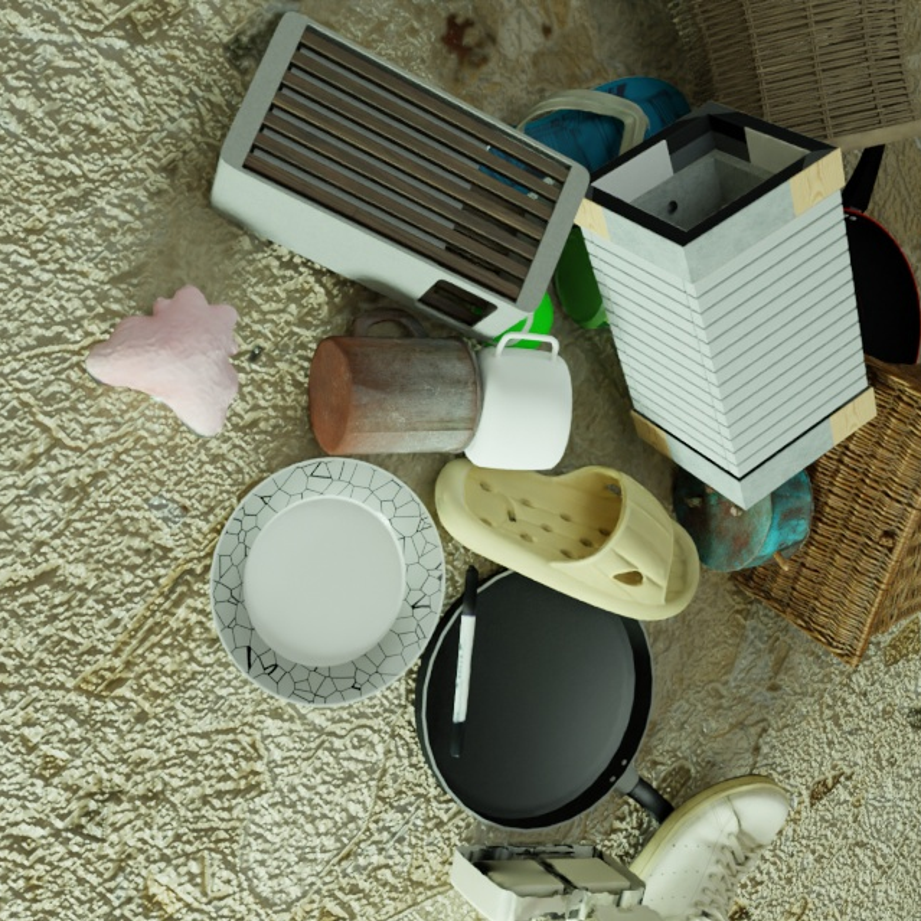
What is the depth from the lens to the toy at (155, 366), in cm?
91.7
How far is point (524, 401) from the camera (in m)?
0.990
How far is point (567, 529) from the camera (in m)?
1.040
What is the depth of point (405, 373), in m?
0.946
